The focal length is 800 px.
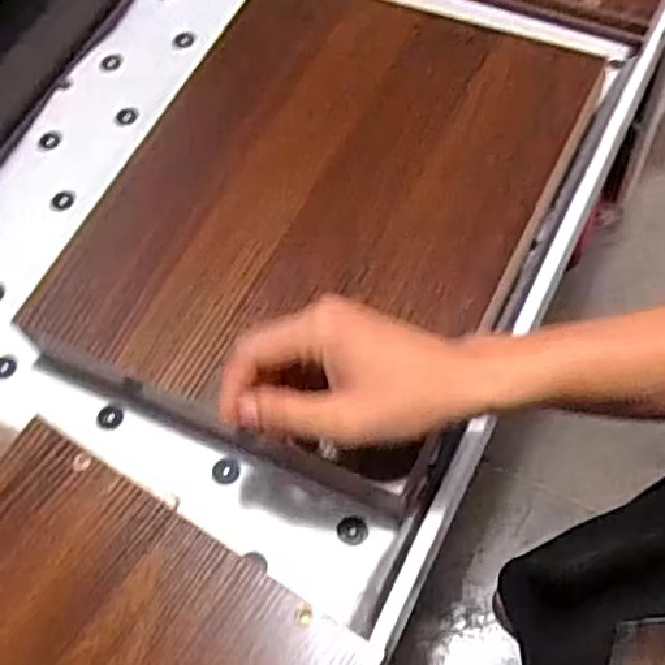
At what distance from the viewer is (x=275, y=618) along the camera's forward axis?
0.50 meters

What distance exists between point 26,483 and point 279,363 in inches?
9.24

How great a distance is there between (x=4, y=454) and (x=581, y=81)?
500mm

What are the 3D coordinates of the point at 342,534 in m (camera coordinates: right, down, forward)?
(0.007, 0.138, 0.533)

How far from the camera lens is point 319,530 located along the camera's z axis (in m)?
0.54

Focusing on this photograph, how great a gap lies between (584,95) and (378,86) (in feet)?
0.51

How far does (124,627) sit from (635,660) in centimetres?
30.6

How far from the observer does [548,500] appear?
4.717 feet

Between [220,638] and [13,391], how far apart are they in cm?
24.9

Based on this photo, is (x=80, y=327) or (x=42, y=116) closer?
(x=80, y=327)

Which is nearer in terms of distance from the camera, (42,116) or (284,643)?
(284,643)

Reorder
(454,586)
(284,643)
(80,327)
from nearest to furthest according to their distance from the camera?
(284,643)
(80,327)
(454,586)

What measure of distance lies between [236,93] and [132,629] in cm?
40.8

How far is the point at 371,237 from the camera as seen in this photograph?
22.70 inches

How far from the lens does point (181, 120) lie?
2.078ft

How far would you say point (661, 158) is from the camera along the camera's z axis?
1768 millimetres

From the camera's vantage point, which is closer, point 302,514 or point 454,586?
point 302,514

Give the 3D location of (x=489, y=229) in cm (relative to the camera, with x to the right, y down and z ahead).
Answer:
(11.1, -7.0, 56.9)

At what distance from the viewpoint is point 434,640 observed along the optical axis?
1.37 meters

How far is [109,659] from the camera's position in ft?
1.62

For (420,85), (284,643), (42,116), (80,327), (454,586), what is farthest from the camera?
(454,586)

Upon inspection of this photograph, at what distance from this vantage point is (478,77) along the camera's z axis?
0.63 meters

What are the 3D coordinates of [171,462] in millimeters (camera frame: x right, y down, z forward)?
(-114, 94, 566)
